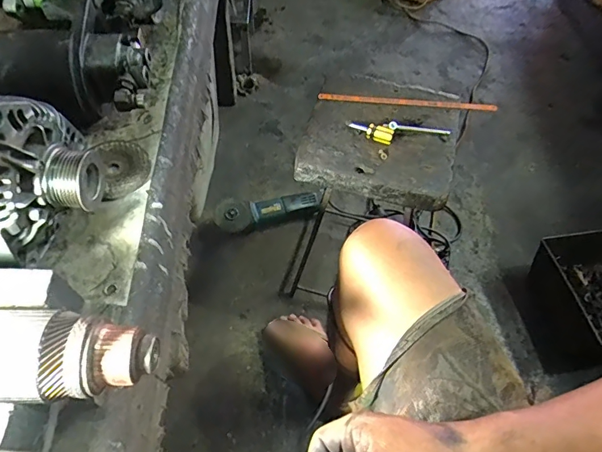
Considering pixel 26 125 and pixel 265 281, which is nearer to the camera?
pixel 26 125

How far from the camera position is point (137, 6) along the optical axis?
0.59 meters

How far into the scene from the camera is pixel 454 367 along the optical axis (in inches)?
18.72

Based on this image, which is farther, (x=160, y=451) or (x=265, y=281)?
(x=265, y=281)

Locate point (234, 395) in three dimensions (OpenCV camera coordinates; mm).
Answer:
(-144, 370, 938)

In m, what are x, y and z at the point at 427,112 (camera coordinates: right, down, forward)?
(0.216, -0.194, 0.734)

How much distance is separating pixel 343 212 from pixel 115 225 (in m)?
0.75

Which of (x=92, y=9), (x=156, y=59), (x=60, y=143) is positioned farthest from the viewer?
(x=156, y=59)

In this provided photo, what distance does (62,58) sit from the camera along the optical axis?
50.7 centimetres

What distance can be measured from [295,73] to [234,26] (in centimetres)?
24.5

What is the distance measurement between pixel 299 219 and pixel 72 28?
742mm

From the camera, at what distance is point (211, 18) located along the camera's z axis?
87.5 centimetres

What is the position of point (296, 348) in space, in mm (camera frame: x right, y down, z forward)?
(-11, 281, 982)

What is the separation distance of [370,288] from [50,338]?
0.34m

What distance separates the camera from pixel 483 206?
124.5 cm

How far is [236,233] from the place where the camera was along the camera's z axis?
1.10 m

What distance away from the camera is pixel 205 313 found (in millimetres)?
1021

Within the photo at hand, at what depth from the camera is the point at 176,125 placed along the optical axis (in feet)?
2.05

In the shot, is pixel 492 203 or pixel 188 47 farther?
pixel 492 203

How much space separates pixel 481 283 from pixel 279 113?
0.81 metres

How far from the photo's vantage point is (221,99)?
1329mm

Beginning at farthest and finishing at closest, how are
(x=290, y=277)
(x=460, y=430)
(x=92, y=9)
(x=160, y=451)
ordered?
(x=290, y=277) → (x=92, y=9) → (x=160, y=451) → (x=460, y=430)

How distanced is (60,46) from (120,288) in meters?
0.30
